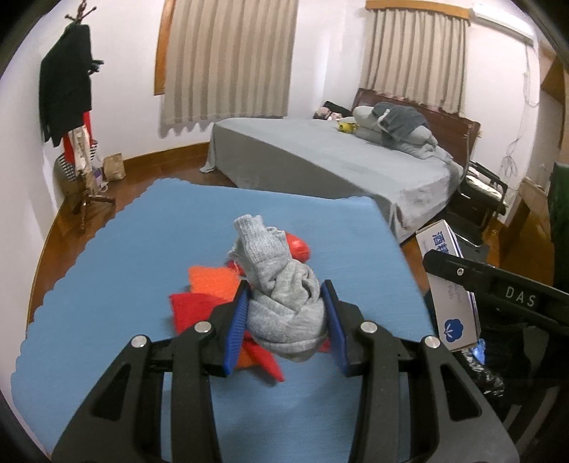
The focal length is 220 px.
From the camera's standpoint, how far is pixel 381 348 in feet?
0.198

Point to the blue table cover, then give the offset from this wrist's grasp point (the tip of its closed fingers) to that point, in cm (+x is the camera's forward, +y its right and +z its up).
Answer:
[125, 271], offset (13.2, -24.4, -2.3)

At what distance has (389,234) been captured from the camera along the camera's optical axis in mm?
414

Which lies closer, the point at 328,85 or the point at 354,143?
the point at 354,143

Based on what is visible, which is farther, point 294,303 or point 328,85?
point 328,85

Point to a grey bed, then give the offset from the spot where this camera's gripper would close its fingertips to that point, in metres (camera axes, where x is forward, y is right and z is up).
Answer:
[320,157], offset (0.863, 0.164, 0.396)

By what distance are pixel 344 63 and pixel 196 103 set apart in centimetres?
227.9

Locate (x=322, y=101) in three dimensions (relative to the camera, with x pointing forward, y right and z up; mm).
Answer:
(2878, 543, 2001)

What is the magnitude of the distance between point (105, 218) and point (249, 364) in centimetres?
160.2

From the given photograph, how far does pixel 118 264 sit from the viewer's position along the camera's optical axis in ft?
0.887

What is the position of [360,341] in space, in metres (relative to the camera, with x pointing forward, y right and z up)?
(0.070, 0.027, -0.039)

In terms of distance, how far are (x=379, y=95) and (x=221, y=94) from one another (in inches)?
78.61

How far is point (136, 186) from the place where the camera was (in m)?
1.585

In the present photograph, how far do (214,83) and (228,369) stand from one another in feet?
8.146

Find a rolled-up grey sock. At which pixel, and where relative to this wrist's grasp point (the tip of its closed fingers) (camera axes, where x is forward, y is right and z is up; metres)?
[281,285], offset (-0.030, -0.002, 0.010)

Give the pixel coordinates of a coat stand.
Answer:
[71, 107]

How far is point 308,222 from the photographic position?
0.413 metres

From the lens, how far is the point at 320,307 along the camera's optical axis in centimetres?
9.9

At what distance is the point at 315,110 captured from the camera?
9.560 ft

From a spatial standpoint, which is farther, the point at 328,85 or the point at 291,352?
the point at 328,85

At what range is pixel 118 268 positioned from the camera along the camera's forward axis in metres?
0.264

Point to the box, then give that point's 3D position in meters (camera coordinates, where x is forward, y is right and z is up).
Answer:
(452, 306), at (0.118, 0.120, -0.053)
